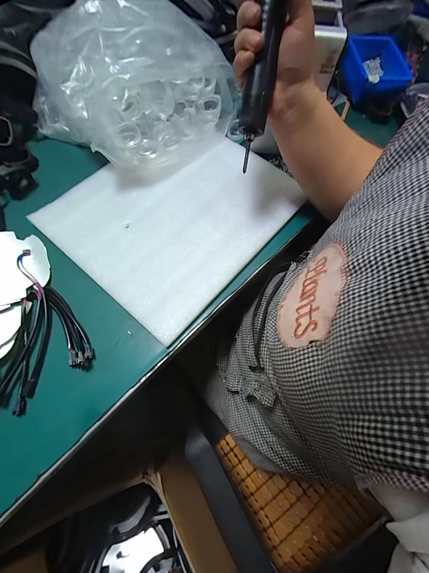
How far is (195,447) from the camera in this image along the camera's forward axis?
0.403 m

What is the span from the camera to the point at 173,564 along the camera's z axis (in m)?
0.475

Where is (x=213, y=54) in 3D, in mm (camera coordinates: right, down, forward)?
(0, -382, 418)

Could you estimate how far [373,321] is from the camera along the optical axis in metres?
0.151

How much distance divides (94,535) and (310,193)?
0.993m

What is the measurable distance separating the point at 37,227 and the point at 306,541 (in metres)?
0.774

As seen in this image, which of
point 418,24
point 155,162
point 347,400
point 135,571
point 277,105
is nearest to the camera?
point 347,400

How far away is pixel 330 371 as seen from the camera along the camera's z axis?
0.582ft

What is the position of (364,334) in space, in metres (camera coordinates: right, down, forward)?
(0.103, 0.034, 0.153)

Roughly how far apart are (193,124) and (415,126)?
35.9 centimetres

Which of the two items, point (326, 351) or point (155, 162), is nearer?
point (326, 351)

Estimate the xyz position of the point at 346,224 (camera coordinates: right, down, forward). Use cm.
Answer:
(14.5, -6.7, 25.6)

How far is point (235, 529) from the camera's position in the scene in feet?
1.126

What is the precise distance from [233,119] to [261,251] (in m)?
0.283

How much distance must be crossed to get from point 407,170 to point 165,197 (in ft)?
1.078

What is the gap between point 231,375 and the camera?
16.27 inches

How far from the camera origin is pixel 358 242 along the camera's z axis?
21.0cm

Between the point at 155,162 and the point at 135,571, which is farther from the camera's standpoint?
the point at 135,571

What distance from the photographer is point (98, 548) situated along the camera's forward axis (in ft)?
1.917

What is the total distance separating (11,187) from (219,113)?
391mm

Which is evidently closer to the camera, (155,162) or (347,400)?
(347,400)

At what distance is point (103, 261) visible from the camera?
359mm

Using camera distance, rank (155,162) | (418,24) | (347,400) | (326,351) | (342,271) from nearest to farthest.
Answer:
(347,400), (326,351), (342,271), (155,162), (418,24)
